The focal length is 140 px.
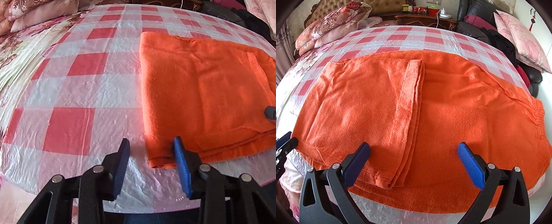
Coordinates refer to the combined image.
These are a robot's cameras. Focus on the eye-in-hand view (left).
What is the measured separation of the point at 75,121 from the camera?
0.14 meters

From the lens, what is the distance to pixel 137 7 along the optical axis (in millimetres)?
395

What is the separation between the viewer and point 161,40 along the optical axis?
202 millimetres

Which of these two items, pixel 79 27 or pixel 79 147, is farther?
pixel 79 27

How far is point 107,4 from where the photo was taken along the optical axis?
0.88m

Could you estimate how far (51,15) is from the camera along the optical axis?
26.97 inches

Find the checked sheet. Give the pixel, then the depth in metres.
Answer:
(79, 85), 0.175 metres

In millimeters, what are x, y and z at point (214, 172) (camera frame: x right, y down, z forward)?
(42, 35, 66)

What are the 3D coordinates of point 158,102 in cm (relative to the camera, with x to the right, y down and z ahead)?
(2.0, -1.0, 14.2)

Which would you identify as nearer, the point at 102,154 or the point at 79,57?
the point at 102,154

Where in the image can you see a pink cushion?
(274, 17)

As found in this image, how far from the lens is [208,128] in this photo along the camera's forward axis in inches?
5.19

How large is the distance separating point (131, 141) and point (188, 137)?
5.4 cm

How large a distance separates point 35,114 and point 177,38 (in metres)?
0.24

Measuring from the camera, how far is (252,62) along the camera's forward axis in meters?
0.19

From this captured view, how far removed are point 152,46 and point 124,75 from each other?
2.53 inches

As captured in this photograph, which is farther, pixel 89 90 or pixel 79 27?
pixel 79 27

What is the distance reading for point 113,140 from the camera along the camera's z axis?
135 mm

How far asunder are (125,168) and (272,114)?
7.77 inches
